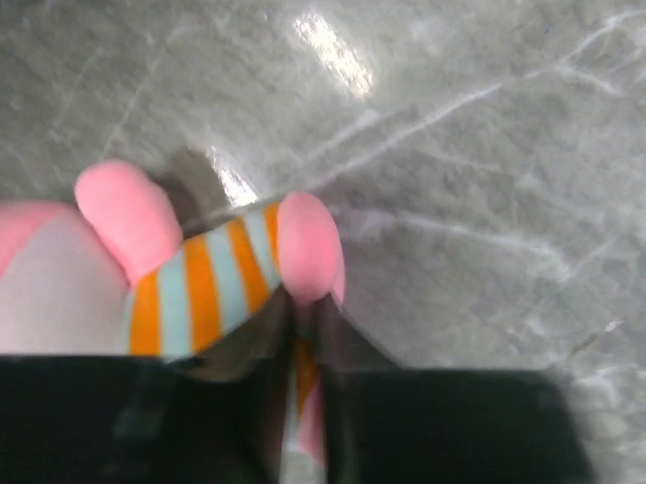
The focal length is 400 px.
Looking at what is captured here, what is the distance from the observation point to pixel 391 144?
164mm

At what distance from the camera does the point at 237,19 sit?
15.3 cm

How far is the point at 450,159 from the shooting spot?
164 mm

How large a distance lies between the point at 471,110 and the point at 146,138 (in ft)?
0.447

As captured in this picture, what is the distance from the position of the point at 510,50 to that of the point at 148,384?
0.169 metres

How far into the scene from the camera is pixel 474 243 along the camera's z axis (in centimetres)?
17.4

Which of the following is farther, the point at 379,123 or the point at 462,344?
the point at 462,344

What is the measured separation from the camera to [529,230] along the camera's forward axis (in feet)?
0.560

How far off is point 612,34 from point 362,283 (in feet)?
0.451

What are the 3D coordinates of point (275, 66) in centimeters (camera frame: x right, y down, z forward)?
(-1.9, -7.2, 15.8)

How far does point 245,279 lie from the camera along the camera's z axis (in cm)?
14.2

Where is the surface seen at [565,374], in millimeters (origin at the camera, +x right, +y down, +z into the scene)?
(21, 11, 33)

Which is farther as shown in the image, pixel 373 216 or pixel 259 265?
pixel 373 216

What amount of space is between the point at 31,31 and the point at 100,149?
0.168ft

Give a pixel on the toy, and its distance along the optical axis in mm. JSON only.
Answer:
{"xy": [202, 282], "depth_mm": 141}

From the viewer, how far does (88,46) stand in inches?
6.27

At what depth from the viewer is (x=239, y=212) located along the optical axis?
0.176 metres

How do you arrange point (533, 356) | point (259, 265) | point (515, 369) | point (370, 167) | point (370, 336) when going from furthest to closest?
point (533, 356)
point (370, 167)
point (259, 265)
point (370, 336)
point (515, 369)
